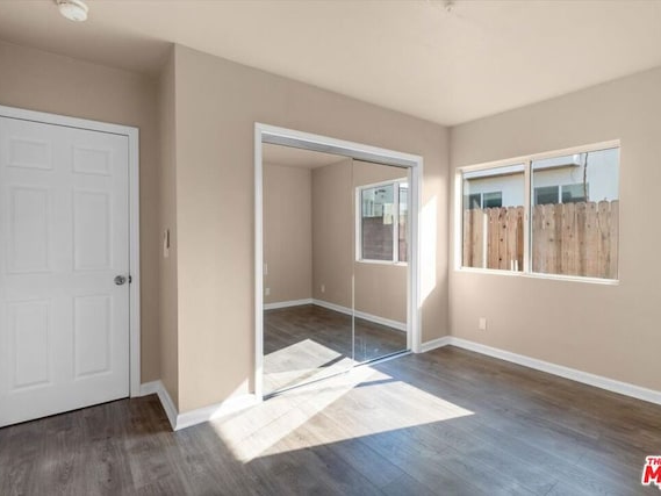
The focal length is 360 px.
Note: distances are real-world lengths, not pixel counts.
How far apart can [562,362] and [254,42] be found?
12.7 feet

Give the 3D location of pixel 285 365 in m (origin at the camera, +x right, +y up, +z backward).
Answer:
(-0.43, -1.11, -3.39)

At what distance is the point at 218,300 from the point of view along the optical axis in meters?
2.68

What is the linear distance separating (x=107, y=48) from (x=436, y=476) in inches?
140

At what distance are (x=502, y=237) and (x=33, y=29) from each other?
173 inches

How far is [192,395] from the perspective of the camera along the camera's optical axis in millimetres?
2566

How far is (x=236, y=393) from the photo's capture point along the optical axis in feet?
9.11

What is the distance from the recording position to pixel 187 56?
2529 mm

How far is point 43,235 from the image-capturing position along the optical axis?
8.50 ft

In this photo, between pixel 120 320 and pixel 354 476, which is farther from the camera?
pixel 120 320

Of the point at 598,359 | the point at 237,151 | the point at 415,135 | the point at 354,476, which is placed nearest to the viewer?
the point at 354,476

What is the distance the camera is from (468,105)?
3.67 meters

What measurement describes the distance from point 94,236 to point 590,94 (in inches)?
173

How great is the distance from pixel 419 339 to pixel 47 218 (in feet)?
12.1

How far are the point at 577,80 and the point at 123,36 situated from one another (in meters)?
3.58

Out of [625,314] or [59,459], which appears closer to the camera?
[59,459]

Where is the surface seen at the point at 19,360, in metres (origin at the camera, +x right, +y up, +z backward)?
(-2.21, -0.80, -2.52)

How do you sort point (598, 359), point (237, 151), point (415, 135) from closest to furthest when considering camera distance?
point (237, 151)
point (598, 359)
point (415, 135)

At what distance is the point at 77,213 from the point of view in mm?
2713

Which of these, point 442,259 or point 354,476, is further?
point 442,259

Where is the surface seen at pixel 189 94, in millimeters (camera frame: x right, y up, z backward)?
(-1003, 1092, -2537)

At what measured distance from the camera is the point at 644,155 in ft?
9.71

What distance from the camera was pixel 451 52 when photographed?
8.58ft
